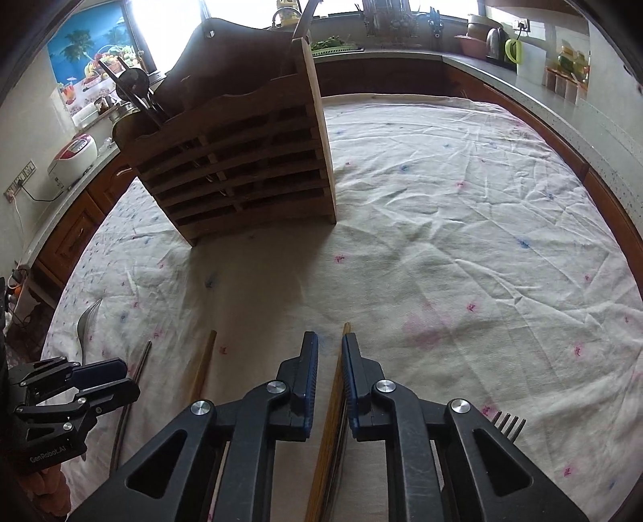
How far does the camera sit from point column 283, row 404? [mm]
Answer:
~72 millimetres
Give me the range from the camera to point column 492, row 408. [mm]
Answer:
~96 millimetres
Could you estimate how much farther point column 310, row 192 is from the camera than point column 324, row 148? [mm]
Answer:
~25 millimetres
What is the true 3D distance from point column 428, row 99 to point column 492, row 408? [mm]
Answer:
~458 millimetres
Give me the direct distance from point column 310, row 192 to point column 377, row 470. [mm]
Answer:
~178 millimetres
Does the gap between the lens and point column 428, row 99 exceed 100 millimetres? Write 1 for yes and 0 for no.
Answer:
1
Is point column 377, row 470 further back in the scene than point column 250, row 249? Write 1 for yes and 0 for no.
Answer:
0
